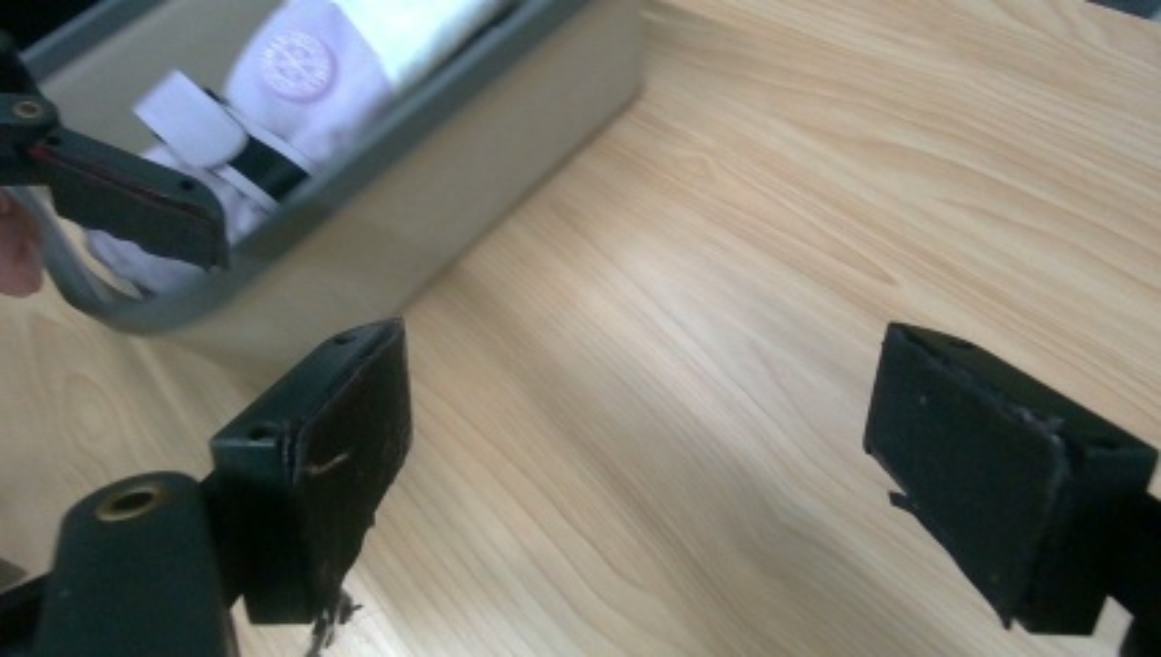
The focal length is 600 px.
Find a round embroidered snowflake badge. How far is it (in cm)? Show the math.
Location: (297, 56)
Endpoints: (261, 67), (332, 67)
Apparent size = 332 − 261 = 71 px
Actual size ≈ 2.9 cm
Distance from the camera = focal length × actual size ÷ apparent size = 600 × 2.9 ÷ 71 = 24.5 cm
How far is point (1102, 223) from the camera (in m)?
0.234
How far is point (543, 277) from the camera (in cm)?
27.0
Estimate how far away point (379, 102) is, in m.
0.244
